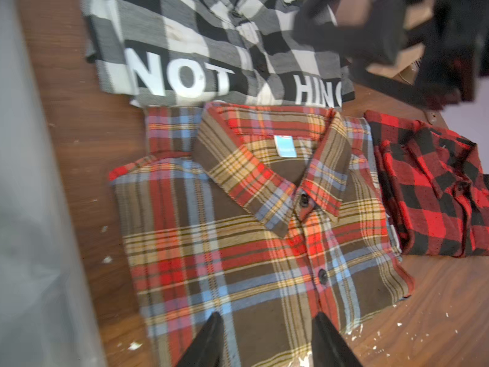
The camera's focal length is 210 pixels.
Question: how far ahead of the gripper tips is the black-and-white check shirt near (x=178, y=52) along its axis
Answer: 16.9 cm

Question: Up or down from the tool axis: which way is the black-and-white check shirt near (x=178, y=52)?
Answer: up

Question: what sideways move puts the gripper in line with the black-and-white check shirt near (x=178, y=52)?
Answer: 8.2 cm left

